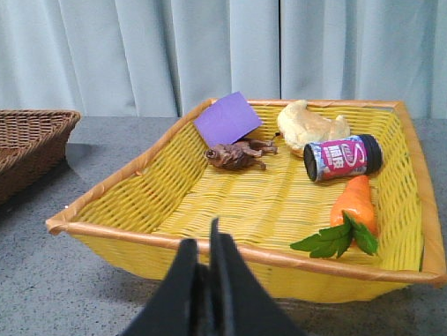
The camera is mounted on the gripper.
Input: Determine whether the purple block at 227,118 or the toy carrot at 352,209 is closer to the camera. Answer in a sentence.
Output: For the purple block at 227,118 versus the toy carrot at 352,209, closer to the camera is the toy carrot.
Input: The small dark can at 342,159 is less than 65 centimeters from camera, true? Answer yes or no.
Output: yes
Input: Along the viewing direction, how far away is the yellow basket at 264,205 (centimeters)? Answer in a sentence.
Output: The yellow basket at 264,205 has a depth from the camera of 49.6 centimeters.
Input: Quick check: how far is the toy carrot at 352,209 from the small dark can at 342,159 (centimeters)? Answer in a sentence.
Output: The distance of the toy carrot at 352,209 from the small dark can at 342,159 is about 13.2 centimeters.
